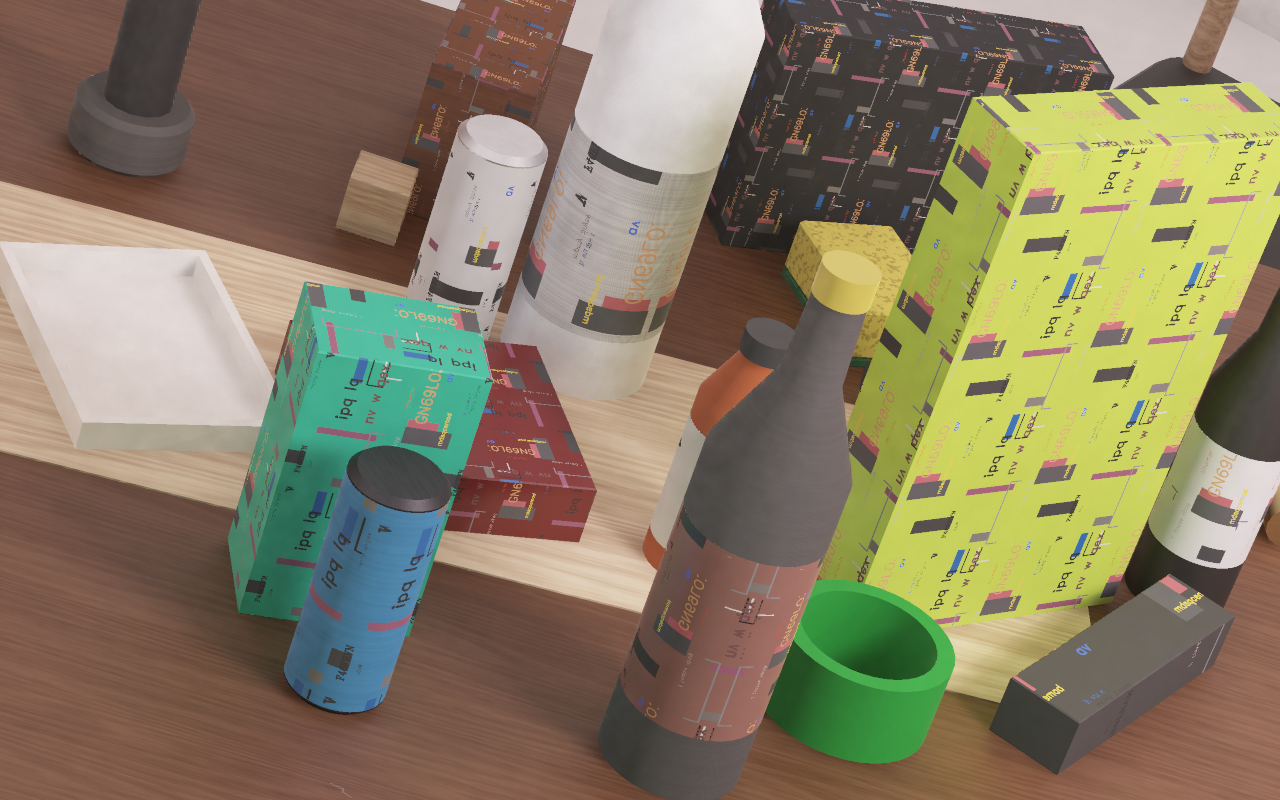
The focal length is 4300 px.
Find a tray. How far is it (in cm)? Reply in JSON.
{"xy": [138, 346], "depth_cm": 237.4}
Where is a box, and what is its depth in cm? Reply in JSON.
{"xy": [1053, 344], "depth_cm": 228.1}
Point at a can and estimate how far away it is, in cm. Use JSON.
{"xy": [479, 216], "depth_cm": 241.8}
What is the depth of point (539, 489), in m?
2.315
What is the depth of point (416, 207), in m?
2.591
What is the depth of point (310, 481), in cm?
215.8
